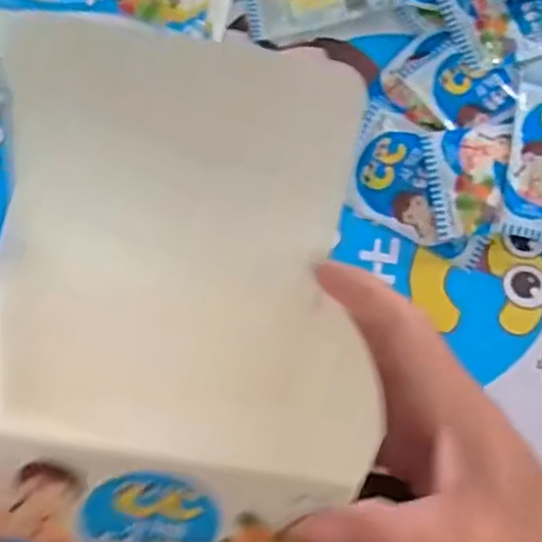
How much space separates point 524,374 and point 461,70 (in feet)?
0.62

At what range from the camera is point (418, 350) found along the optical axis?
0.947 ft

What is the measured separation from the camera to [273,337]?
34.2 centimetres

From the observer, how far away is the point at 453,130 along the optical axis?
0.42 meters

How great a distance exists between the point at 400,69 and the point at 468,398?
24.2 centimetres

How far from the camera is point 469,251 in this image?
0.41m

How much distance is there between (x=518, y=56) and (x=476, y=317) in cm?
17.3

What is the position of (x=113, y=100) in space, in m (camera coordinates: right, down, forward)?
(-0.073, -0.080, 0.323)

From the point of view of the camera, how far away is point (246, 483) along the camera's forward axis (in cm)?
25.9

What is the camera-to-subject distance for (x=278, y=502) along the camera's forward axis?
0.851 feet

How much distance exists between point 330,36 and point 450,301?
19.0 centimetres

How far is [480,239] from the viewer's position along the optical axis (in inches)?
16.15

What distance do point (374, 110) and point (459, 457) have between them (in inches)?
9.29

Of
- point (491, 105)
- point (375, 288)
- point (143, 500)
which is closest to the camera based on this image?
point (143, 500)

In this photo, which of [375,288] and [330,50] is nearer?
[375,288]

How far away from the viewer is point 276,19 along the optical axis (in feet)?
1.49

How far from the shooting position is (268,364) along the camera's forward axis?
1.107ft

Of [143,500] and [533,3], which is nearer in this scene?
[143,500]

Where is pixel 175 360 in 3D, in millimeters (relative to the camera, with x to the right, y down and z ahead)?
(-46, 43, 333)

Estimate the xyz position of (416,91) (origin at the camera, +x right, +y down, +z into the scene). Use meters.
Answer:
(0.091, -0.112, 0.432)

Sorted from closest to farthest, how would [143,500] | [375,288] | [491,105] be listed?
[143,500] < [375,288] < [491,105]

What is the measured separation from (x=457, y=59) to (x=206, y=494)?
31.2 cm

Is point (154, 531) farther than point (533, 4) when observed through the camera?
No
